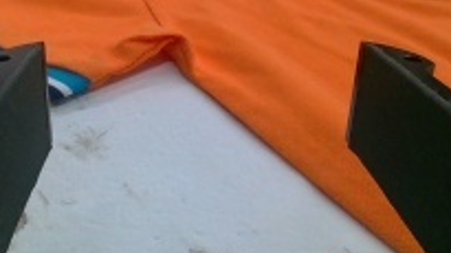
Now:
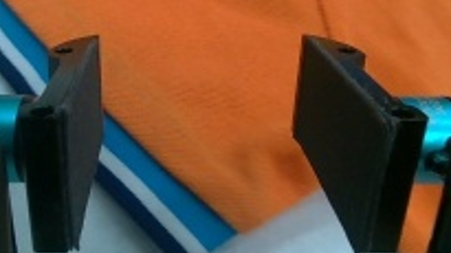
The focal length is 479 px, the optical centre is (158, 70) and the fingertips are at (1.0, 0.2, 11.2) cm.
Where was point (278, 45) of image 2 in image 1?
[121, 24]
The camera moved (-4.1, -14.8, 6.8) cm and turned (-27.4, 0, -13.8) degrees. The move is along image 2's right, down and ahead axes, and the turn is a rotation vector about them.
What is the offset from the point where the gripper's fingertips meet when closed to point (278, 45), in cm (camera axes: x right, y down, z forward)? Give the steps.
In image 1: (121, 24)
Lens distortion: small
Without the rotation = (121, 24) rotated by (27.4, 0, 13.8) degrees = (160, -247)
Disparity in y = -247 - 45 = -292 px
Pixels from centre = -247 - 70 = -317 px
Depth = (focal length · move down - pixels from centre · move ahead) / disparity = (479 · (-14.8) - (-317) · 6.8) / (-292) = (-7089.2 - (-2155.6)) / (-292) = -4933.6 / (-292) = 16.9 cm
Right of the camera = (x - centre x) · depth / focal length = (278 - 158) · 16.9 / 479 = 4.2 cm
Down from the camera = (y - centre y) · depth / focal length = (45 - 70) · 16.9 / 479 = -0.9 cm
Offset = (right, down, depth) - fingertips = (4.2, -0.9, 16.9) - (1.0, 0.2, 11.2) = (3.2, -1.1, 5.7) cm
Would the fingertips close on that exact spot? no
